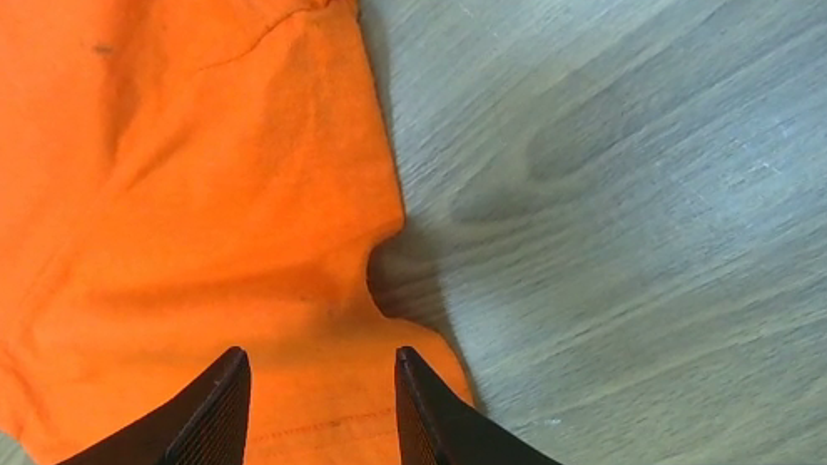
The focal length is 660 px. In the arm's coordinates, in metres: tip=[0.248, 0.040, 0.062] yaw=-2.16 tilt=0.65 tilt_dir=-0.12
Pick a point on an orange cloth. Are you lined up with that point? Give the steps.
Orange cloth: at (101, 164)
Going straight down, the gripper lands at: (375, 299)
Gap right in the image ≈ -0.088 m
Gap up in the image ≈ 0.036 m
Image right, in the arm's axes = (cos(yaw), sin(yaw)) = (cos(-2.16), sin(-2.16)) = (-0.556, -0.831)
Image up, in the arm's axes = (-sin(yaw), cos(yaw)) = (0.831, -0.556)
Move = gap right · image right + gap up · image up = -0.088 · (-0.556, -0.831) + 0.036 · (0.831, -0.556) = (0.079, 0.053) m
New position = tip + move = (0.248, 0.040) + (0.079, 0.053) = (0.327, 0.093) m
Distance to move = √(0.079² + 0.053²) = 0.095 m
Lined up (within 0.02 m)? 0.095 ≥ 0.02, so no
